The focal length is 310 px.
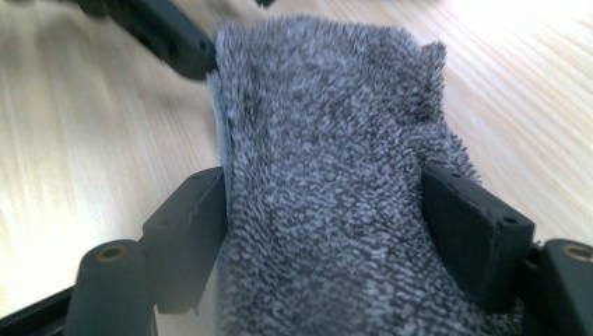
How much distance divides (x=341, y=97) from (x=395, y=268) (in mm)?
55

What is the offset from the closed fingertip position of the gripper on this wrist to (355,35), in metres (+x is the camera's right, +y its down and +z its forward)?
(0.014, -0.056, 0.002)

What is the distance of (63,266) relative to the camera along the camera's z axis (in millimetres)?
115

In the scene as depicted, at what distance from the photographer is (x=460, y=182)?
7.9 cm

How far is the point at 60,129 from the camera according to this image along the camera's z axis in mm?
145

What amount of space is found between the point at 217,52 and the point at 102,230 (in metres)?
0.083

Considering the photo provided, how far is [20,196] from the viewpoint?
129 mm

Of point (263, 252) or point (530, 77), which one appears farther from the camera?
point (530, 77)

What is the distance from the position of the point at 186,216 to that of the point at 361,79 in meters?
0.071

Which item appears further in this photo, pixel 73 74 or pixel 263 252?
pixel 73 74

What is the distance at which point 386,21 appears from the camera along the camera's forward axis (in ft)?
0.546

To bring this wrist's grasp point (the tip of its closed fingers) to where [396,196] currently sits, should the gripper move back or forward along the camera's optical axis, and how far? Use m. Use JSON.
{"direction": "back", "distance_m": 0.026}

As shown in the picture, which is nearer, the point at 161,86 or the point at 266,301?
the point at 266,301

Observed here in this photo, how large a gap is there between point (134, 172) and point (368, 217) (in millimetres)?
103

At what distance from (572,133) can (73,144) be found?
0.221m

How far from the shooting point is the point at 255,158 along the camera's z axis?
0.306 ft

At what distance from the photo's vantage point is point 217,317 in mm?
87

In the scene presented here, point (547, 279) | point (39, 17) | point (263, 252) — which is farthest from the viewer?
point (39, 17)

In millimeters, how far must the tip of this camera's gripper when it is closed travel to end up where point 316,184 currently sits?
24

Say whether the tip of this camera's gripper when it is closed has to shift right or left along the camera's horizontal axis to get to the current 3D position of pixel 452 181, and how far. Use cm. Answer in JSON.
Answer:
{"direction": "right", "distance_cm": 3.2}

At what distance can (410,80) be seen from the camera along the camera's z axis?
100 millimetres

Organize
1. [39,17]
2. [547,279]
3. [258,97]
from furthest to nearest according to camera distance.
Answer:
[39,17]
[258,97]
[547,279]

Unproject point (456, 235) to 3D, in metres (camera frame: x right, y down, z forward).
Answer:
(0.039, 0.017, 0.074)

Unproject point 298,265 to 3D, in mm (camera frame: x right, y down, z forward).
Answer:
(1, 25, 77)

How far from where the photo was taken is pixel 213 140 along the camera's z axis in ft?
0.450

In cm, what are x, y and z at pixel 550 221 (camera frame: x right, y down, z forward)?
(9.5, 2.0, 11.2)

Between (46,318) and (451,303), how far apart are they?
0.266 feet
